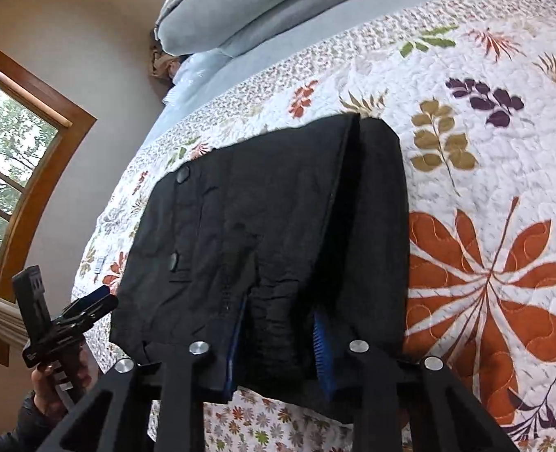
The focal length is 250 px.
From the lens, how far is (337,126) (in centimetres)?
15.7

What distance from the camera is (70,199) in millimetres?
1134

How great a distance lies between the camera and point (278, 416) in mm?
157

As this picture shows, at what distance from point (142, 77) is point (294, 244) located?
2.078 metres

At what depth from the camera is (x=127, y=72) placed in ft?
4.578

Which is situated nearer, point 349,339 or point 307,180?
point 349,339

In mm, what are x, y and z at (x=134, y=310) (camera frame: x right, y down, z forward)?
(-152, 88, 226)

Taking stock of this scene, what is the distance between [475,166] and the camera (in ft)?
0.475

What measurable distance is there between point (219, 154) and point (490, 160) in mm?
230

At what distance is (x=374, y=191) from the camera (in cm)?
14.7

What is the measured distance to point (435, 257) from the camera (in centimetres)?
14.4

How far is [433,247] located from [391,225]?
41 mm

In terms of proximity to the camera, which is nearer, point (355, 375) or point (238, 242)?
point (355, 375)

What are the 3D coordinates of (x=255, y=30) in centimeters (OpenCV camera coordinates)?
(-7.7, -66.2, 66.3)

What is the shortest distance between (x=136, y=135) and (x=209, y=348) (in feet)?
6.101

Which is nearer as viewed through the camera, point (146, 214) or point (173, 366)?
point (173, 366)

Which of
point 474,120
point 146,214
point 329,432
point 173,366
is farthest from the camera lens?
point 146,214

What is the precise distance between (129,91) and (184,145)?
4.633 ft

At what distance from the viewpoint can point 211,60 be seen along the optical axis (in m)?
0.859

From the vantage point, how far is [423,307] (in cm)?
13.5

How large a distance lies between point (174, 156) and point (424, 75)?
594 millimetres

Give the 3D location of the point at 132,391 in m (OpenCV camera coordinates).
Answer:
(-0.045, 0.051, 0.056)

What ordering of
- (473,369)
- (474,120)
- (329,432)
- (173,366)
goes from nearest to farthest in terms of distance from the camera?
(173,366), (473,369), (329,432), (474,120)
